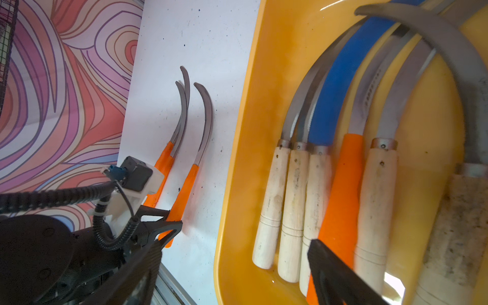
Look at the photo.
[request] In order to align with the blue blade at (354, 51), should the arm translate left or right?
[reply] right
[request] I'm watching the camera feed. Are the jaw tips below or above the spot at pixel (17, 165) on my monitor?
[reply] below
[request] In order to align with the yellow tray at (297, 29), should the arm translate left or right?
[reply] right
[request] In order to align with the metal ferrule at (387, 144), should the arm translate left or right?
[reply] right
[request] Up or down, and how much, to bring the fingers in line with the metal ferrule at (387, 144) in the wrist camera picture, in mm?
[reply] 30mm up
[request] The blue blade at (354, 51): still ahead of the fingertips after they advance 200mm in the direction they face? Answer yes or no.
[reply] no
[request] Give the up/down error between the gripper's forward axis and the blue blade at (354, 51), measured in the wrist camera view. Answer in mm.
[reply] 97mm up
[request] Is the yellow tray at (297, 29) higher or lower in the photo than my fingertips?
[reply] higher
